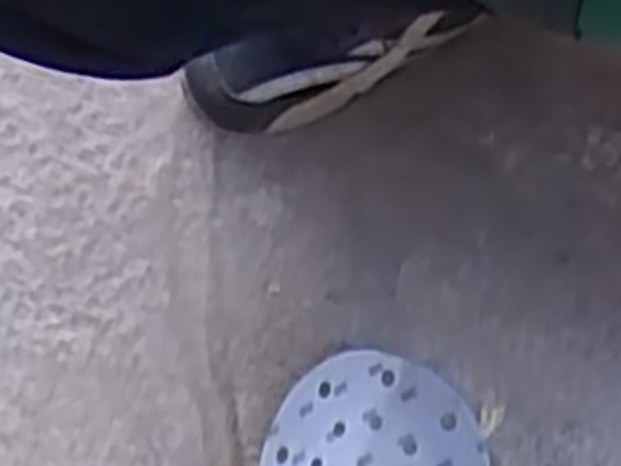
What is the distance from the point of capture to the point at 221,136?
75.1 centimetres

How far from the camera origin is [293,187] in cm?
74.3

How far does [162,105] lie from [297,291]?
0.150 meters

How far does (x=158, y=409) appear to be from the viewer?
703mm

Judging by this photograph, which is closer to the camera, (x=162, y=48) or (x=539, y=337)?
(x=162, y=48)

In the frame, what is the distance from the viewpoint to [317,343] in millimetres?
714

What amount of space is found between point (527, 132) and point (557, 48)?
63 mm

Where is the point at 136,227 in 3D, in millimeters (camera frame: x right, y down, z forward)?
(-108, -4, 736)

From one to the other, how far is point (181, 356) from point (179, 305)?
3.2cm

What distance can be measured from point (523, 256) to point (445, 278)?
0.052 meters

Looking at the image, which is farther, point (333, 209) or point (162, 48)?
point (333, 209)

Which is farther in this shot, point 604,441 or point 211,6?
point 604,441

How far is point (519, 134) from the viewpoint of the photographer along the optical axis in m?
0.754

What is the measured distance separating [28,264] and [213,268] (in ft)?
0.373

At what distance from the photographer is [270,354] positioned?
71.4 centimetres

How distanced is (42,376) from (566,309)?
1.051 feet

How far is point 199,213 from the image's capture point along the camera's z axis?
29.08 inches

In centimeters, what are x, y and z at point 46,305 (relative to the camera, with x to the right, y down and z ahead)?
(-16.1, 4.4, 72.1)

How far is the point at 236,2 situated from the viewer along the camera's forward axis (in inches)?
18.02

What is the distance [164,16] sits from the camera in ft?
1.479

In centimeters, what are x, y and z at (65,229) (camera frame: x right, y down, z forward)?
(-15.2, -0.2, 73.6)
